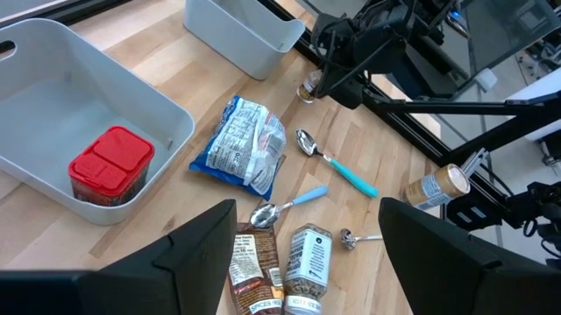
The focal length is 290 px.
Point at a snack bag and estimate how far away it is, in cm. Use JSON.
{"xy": [238, 157], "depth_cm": 37.1}
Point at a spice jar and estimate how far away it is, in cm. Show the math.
Position in the image: (310, 245)
Endpoints: (287, 267), (328, 272)
Span in the image = sqrt((328 - 287)^2 + (272 - 267)^2) = 41 px
Physical span ≈ 5.2 cm
Distance from the camera = focal length * physical span / span in the image = 290 * 5.2 / 41 = 36.8 cm
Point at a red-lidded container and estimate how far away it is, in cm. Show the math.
Position in the image: (108, 170)
Endpoints: (80, 199), (145, 141)
Span in the image = sqrt((145 - 80)^2 + (199 - 141)^2) = 87 px
Physical span ≈ 7.8 cm
Distance from the camera = focal length * physical span / span in the image = 290 * 7.8 / 87 = 26.0 cm
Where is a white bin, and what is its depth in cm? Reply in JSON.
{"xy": [234, 24], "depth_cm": 46.1}
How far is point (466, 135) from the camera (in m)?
3.098
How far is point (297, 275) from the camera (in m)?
0.344
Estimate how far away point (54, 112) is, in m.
0.326
